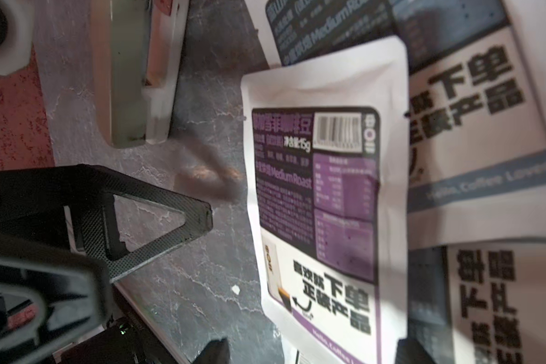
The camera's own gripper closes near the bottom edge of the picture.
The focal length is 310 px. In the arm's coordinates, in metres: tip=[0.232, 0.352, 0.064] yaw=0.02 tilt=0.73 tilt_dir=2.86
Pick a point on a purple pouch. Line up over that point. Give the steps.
Purple pouch: at (320, 196)
Going straight down, the gripper lands at: (355, 314)
Error right in the image ≈ -0.018 m
Error up in the image ≈ 0.038 m
Image right, in the arm's axes = (cos(yaw), sin(yaw)) = (cos(0.02), sin(0.02)) = (1.000, 0.020)
Image up, in the arm's axes = (-sin(yaw), cos(yaw)) = (-0.020, 1.000)
Move = error right * image right + error up * image up = -0.018 * (1.000, 0.020) + 0.038 * (-0.020, 1.000) = (-0.019, 0.038) m
New position = tip + move = (0.232, 0.352) + (-0.019, 0.038) = (0.213, 0.390) m
Length of the move = sqrt((-0.019)^2 + 0.038^2) = 0.042 m
Already lined up (within 0.02 m)? 0.042 >= 0.02, so no
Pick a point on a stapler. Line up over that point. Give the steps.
Stapler: at (127, 52)
Going straight down, the gripper lands at: (355, 314)
Error right in the image ≈ -0.142 m
Error up in the image ≈ 0.092 m
Image right, in the arm's axes = (cos(yaw), sin(yaw)) = (cos(0.02), sin(0.02)) = (1.000, 0.020)
Image up, in the arm's axes = (-sin(yaw), cos(yaw)) = (-0.020, 1.000)
Move = error right * image right + error up * image up = -0.142 * (1.000, 0.020) + 0.092 * (-0.020, 1.000) = (-0.144, 0.089) m
New position = tip + move = (0.232, 0.352) + (-0.144, 0.089) = (0.088, 0.441) m
Length of the move = sqrt((-0.144)^2 + 0.089^2) = 0.169 m
Already lined up (within 0.02 m)? 0.169 >= 0.02, so no
